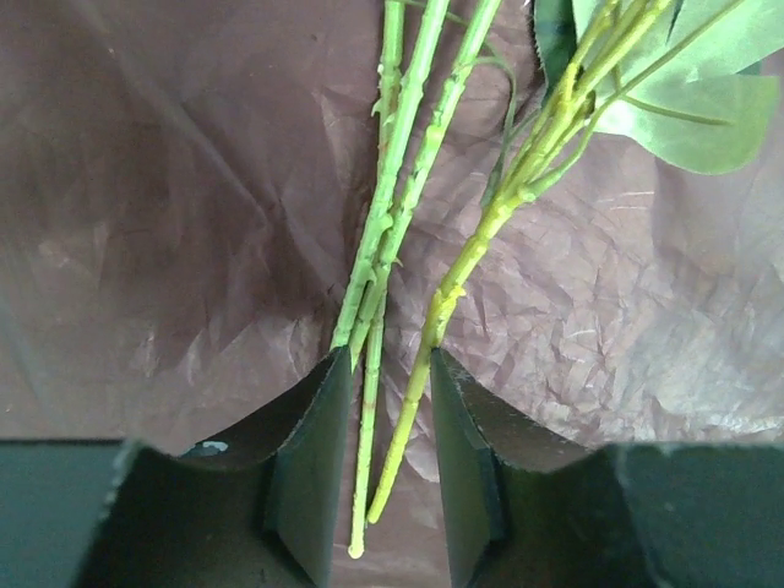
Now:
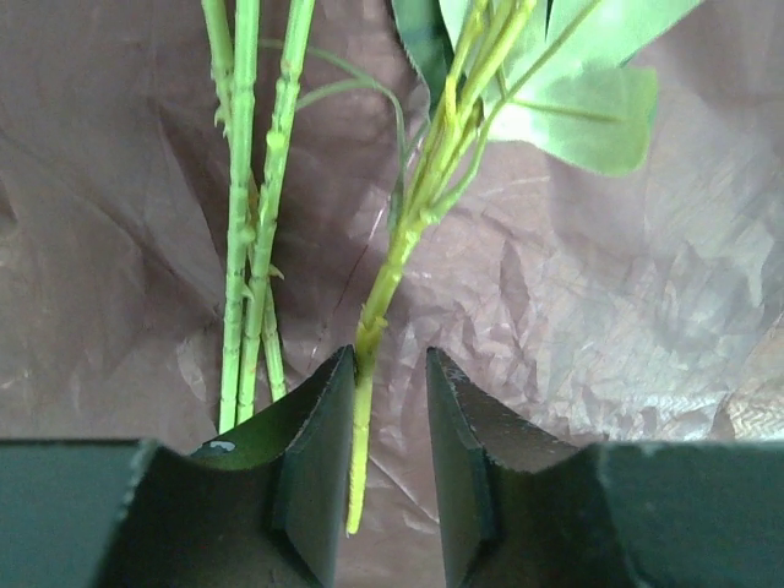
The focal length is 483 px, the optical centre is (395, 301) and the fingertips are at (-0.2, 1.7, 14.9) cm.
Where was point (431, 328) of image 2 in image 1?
[523, 328]
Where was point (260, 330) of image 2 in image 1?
[373, 314]
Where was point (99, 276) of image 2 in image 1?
[231, 249]
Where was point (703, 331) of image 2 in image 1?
[773, 354]
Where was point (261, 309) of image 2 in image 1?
[379, 294]
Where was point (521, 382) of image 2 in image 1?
[597, 389]
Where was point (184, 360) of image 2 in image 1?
[292, 339]
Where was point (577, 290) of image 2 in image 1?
[664, 303]
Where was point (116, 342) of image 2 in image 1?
[235, 315]
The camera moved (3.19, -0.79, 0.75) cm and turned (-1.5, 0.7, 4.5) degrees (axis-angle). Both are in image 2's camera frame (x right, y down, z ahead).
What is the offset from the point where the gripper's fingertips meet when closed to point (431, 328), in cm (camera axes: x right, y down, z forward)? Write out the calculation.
Match in image 1: (523, 328)
Lens distortion: small
With the camera's turn undone = (523, 328) rotated by (1.5, -0.7, -4.5) degrees = (518, 305)
Parallax in x = 518 - 431 = 87 px
Pixels from centre = 518 - 395 = 123 px
Depth = (focal length × move right - pixels from centre × move ahead) / parallax = (483 × 3.19 - 123 × 0.75) / 87 = (1540.77 - 92.25) / 87 = 1448.52 / 87 = 16.6 cm
Right of the camera = (x - centre x) × depth / focal length = (431 - 395) × 16.6 / 483 = 1.2 cm
Down from the camera = (y - centre y) × depth / focal length = (328 - 301) × 16.6 / 483 = 0.9 cm
Offset = (right, down, depth) - fingertips = (1.2, 0.9, 16.6) - (-0.2, 1.7, 14.9) = (1.4, -0.8, 1.7) cm
Between the fingers? no
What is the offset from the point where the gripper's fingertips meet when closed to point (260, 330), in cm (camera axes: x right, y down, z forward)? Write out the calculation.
Match in image 1: (373, 314)
Lens distortion: small
With the camera's turn undone = (373, 314) rotated by (1.5, -0.7, -4.5) degrees = (368, 303)
Parallax in x = 368 - 260 = 108 px
Pixels from centre = 368 - 395 = -27 px
Depth = (focal length × move right - pixels from centre × move ahead) / parallax = (483 × 3.19 - (-27) × 0.75) / 108 = (1540.77 - (-20.25)) / 108 = 1561.02 / 108 = 14.5 cm
Right of the camera = (x - centre x) × depth / focal length = (260 - 395) × 14.5 / 483 = -4.1 cm
Down from the camera = (y - centre y) × depth / focal length = (330 - 301) × 14.5 / 483 = 0.9 cm
Offset = (right, down, depth) - fingertips = (-4.1, 0.9, 14.5) - (-0.2, 1.7, 14.9) = (-3.9, -0.8, -0.4) cm
Between the fingers? maybe
